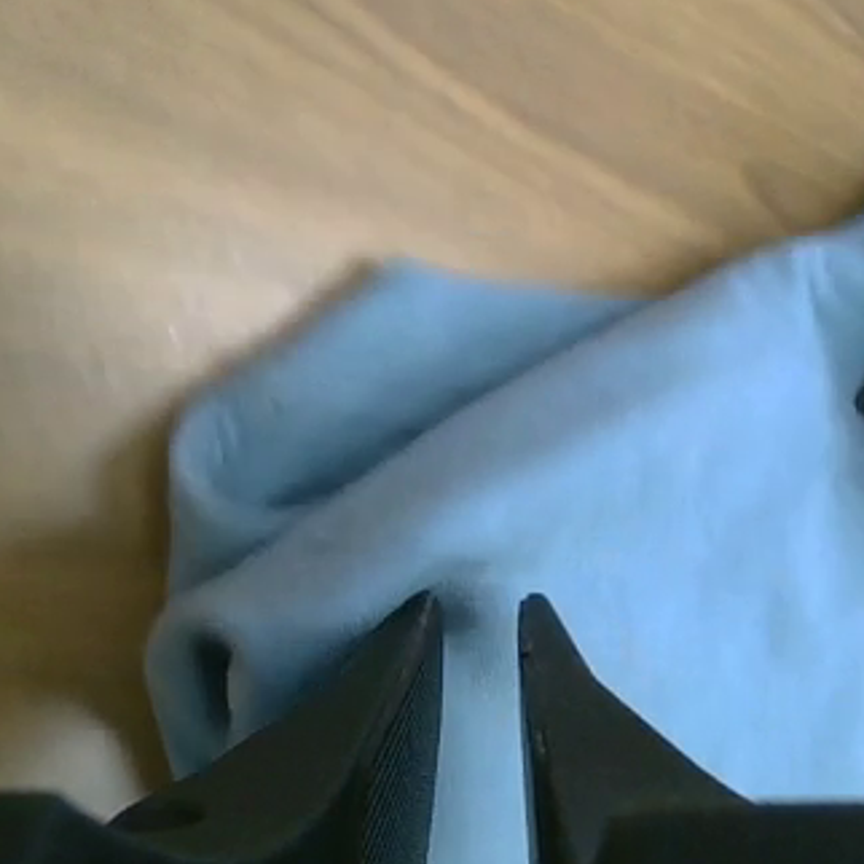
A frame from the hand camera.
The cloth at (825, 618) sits 4.3 inches from the gripper's fingertips.
